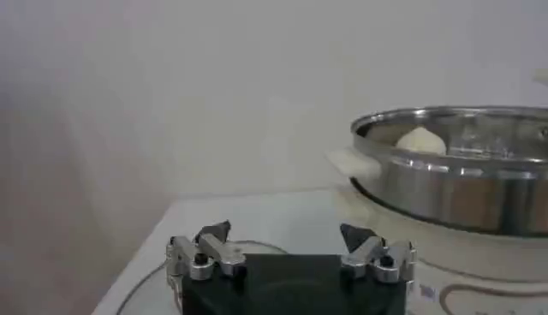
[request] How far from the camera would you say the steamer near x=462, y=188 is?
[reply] 26 centimetres
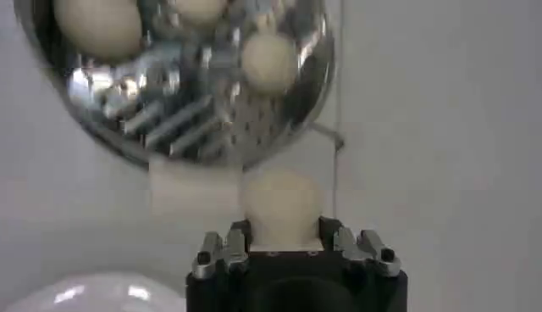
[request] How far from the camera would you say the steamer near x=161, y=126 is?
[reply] 30 centimetres
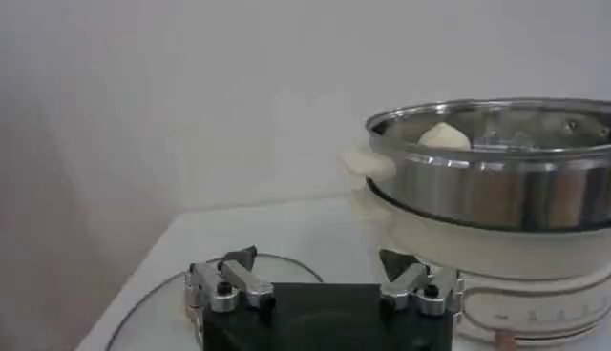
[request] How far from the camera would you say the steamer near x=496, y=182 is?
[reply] 26 centimetres
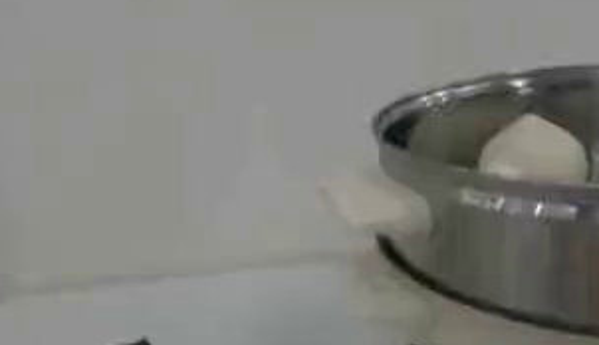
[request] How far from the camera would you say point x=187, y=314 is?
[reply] 66 centimetres
